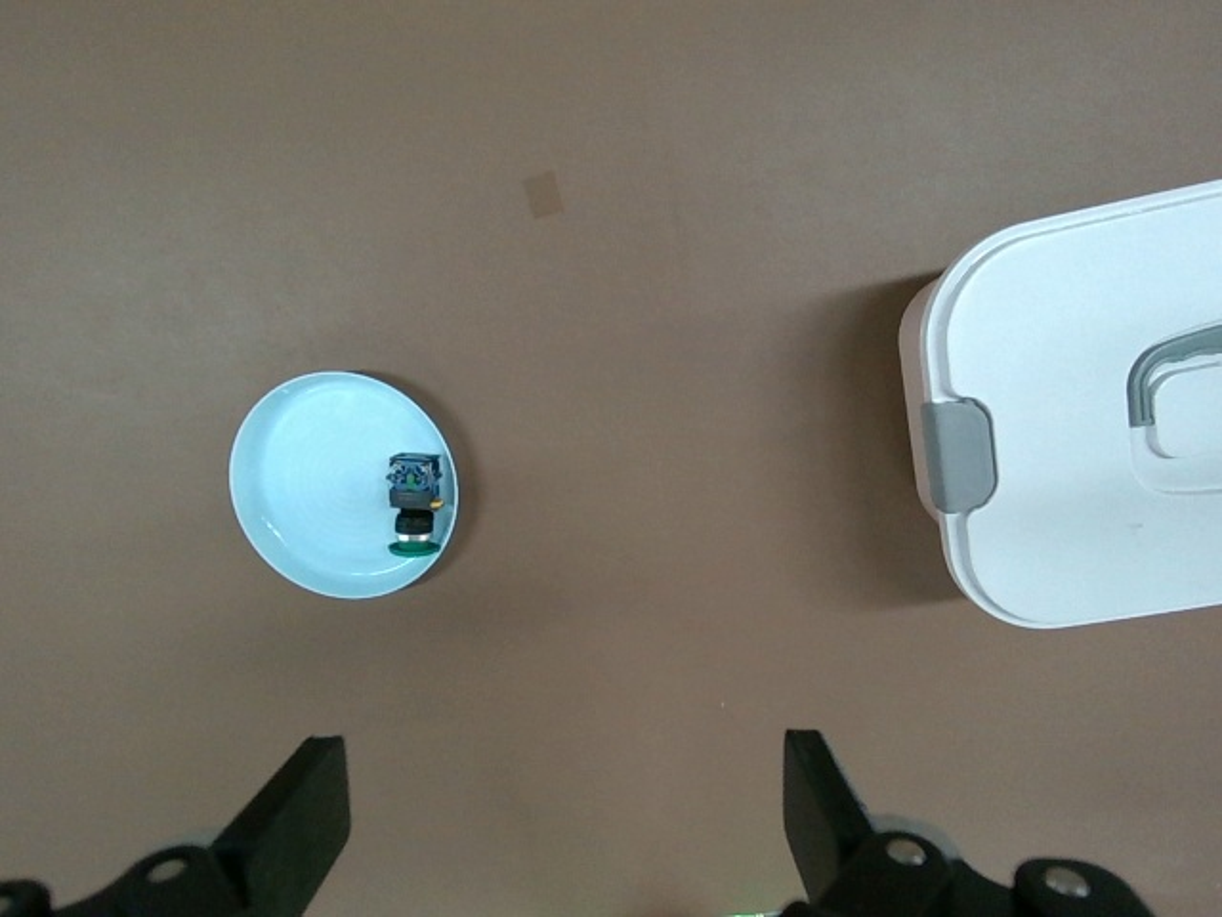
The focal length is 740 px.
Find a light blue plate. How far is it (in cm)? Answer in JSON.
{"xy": [316, 444], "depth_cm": 59.7}
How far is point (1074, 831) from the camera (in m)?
0.63
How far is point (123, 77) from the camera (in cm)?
54.9
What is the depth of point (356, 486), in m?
0.60
